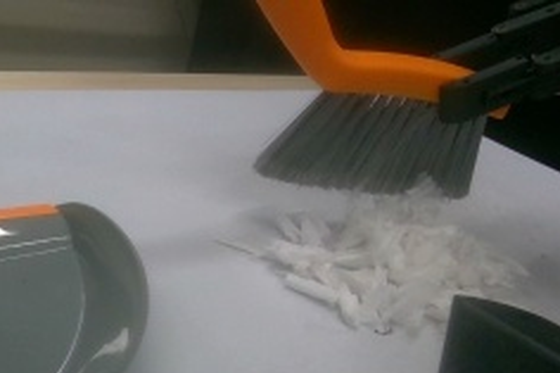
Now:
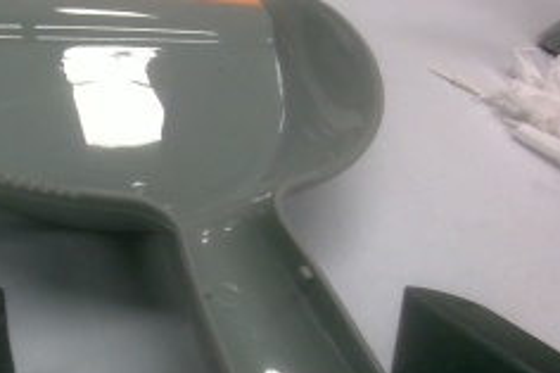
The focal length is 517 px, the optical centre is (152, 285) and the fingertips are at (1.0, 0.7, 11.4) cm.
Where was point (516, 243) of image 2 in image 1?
out of view
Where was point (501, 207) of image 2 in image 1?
[282, 354]
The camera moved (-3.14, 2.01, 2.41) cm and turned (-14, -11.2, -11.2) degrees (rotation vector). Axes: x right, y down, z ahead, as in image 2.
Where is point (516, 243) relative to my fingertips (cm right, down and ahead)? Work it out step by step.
Match in image 1: out of view, so can't triangulate
Depth ≈ 18.1 cm
Right of the camera ≈ 12.9 cm
Down from the camera ≈ -1.5 cm
From the fingertips = (right, down, depth) - fingertips = (12.9, -1.5, 18.1) - (1.0, 0.7, 11.4) = (11.9, -2.2, 6.7) cm
Is that point where the fingertips would close? no
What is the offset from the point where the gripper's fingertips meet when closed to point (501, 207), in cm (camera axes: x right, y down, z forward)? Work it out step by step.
Match in image 1: (282, 354)
Lens distortion: small
Without the rotation = (282, 354) rotated by (14, 11.2, 11.2) degrees = (390, 264)
Disparity in x = 390 - 501 = -111 px
Pixels from centre = 390 - 152 = 238 px
Depth = (focal length × move right - pixels from centre × move ahead) / disparity = (517 × (-3.14) - 238 × 2.41) / (-111) = (-1623.38 - 573.58) / (-111) = -2196.96 / (-111) = 19.8 cm
Right of the camera ≈ 13.6 cm
Down from the camera ≈ -3.0 cm
From the fingertips = (right, down, depth) - fingertips = (13.6, -3.0, 19.8) - (1.0, 0.7, 11.4) = (12.6, -3.7, 8.4) cm
Is that point where the fingertips would close? no
